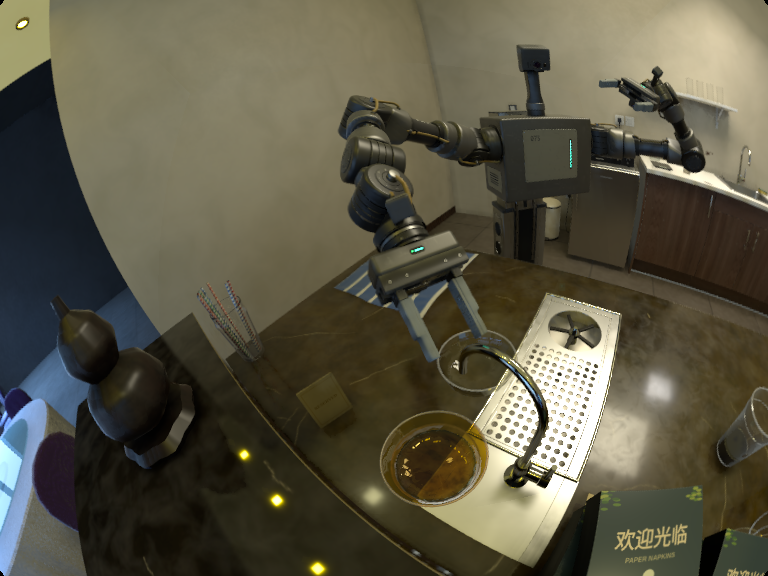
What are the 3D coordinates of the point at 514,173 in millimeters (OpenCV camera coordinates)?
(397, -348, 765)

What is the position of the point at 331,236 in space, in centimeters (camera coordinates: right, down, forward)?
(-40.5, -39.8, 216.9)

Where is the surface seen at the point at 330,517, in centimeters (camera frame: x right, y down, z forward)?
(-4.8, 20.6, 19.7)

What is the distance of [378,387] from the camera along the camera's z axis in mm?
506

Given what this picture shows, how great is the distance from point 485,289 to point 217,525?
683mm

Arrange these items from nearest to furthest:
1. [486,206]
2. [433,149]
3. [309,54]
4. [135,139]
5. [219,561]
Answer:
[219,561] → [433,149] → [135,139] → [309,54] → [486,206]

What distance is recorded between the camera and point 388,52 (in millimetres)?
2005

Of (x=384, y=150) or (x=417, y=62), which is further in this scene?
(x=417, y=62)

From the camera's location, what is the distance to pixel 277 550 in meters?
0.169

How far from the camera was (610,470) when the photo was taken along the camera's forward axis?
0.262 metres

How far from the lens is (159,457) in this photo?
0.801 ft

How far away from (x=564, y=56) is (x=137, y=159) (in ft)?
10.596

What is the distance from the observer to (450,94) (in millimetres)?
2548

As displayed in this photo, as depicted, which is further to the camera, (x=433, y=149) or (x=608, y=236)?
(x=608, y=236)

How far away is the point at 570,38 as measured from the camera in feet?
4.646

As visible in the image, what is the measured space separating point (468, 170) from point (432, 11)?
190.9cm

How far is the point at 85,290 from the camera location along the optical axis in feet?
12.281

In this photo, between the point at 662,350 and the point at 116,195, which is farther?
the point at 116,195

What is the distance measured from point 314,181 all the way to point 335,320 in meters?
1.534

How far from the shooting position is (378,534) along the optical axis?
0.179 meters

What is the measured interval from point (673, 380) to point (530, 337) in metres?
0.323

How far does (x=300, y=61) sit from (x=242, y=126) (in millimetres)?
664

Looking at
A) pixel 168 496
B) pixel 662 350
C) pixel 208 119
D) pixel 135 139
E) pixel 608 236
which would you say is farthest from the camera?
pixel 608 236
